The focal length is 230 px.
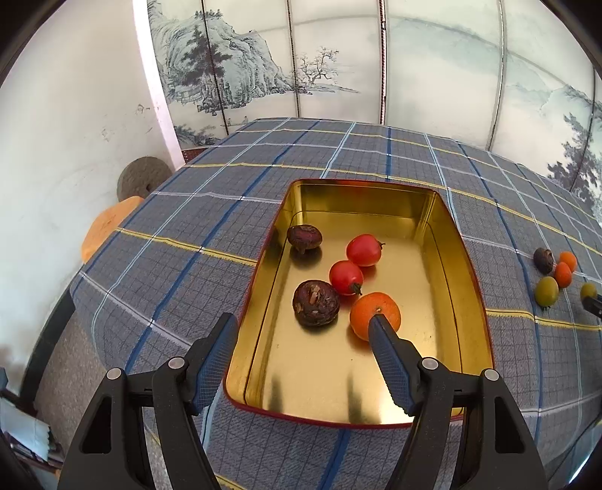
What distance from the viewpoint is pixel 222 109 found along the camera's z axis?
114.3cm

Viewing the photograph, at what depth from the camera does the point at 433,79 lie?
576 mm

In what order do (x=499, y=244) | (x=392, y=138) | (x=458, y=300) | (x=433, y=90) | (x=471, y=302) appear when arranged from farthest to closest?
1. (x=433, y=90)
2. (x=392, y=138)
3. (x=499, y=244)
4. (x=458, y=300)
5. (x=471, y=302)

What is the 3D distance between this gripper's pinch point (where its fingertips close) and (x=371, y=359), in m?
0.079

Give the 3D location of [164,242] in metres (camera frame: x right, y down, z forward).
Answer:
(-0.188, -0.017, 0.277)

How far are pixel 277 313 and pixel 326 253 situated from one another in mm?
83

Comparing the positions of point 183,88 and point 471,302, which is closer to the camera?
point 471,302

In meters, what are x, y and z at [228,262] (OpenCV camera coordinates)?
(-0.080, 0.008, 0.244)

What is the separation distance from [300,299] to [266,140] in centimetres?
44.6

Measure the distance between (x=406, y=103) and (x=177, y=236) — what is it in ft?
2.999

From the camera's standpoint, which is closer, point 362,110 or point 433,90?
point 433,90

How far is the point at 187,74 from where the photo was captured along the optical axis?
3.196 ft

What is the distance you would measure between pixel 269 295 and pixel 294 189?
0.120 metres

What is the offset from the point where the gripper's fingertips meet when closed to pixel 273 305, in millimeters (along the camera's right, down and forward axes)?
(-25, 10, 73)

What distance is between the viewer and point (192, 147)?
1.431 metres

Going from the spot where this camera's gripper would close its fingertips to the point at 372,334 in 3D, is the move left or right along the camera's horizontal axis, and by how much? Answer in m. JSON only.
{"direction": "right", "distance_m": 0.035}

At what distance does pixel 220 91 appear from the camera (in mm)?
1049

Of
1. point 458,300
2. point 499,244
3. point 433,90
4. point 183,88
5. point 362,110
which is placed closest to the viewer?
point 458,300

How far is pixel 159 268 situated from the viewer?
0.246 metres

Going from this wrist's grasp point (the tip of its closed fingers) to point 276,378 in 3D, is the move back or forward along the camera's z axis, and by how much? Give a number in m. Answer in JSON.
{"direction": "forward", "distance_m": 0.029}

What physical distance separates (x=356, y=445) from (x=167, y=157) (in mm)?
1945

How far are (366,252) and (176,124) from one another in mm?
1733

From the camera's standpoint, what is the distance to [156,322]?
0.639 feet

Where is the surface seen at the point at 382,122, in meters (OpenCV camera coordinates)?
(0.332, -0.542, 0.796)

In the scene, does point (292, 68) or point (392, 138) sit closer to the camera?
point (392, 138)

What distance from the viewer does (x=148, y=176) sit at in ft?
4.115

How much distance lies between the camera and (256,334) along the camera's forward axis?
0.174 meters
